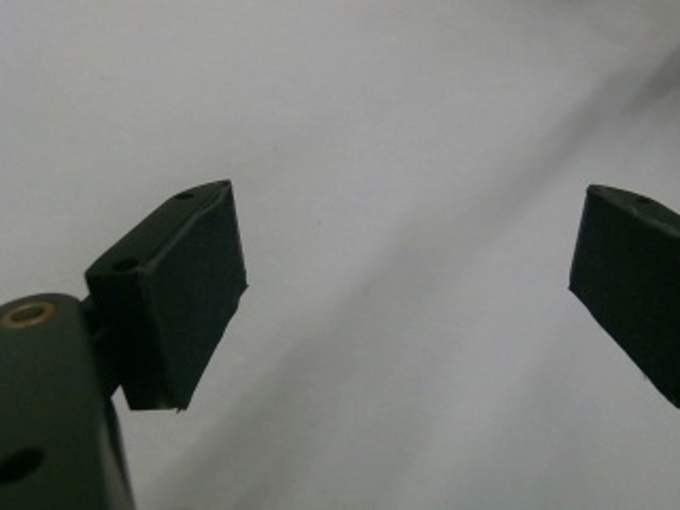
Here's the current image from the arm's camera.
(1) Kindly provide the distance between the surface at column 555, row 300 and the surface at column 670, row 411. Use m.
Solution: 0.052
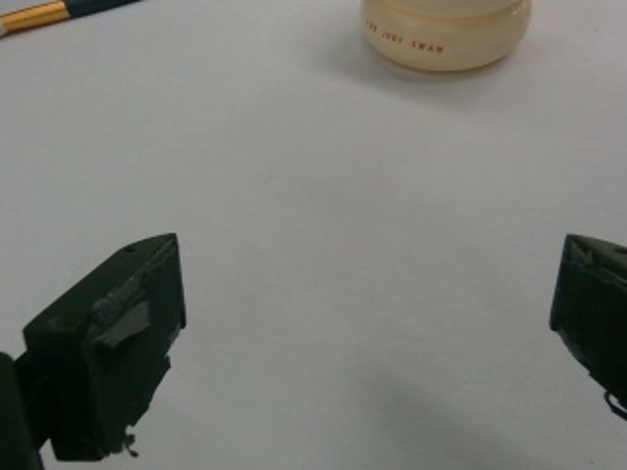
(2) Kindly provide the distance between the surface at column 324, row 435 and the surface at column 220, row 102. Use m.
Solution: 0.193
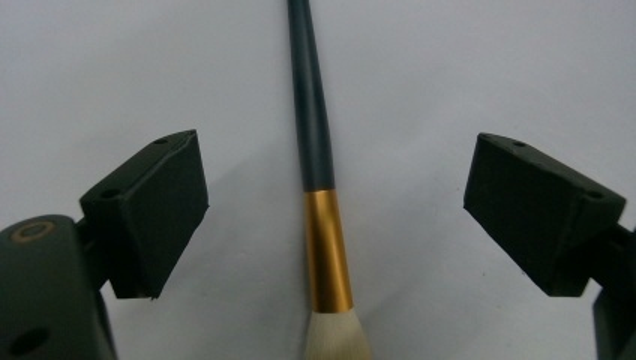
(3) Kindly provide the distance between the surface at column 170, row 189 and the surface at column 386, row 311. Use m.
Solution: 0.099
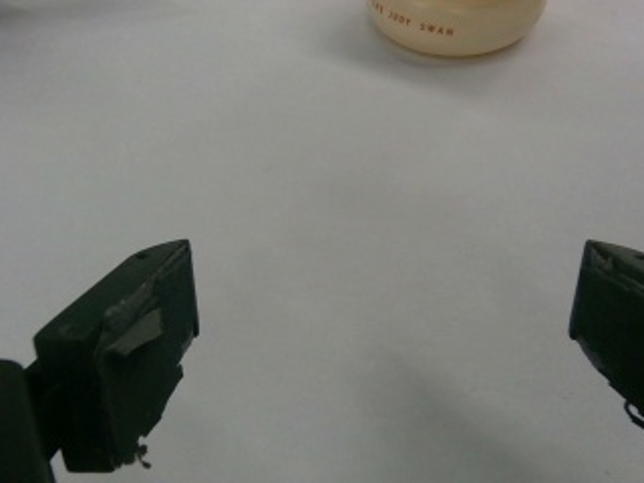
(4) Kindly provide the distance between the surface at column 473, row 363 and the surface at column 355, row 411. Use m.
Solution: 0.042
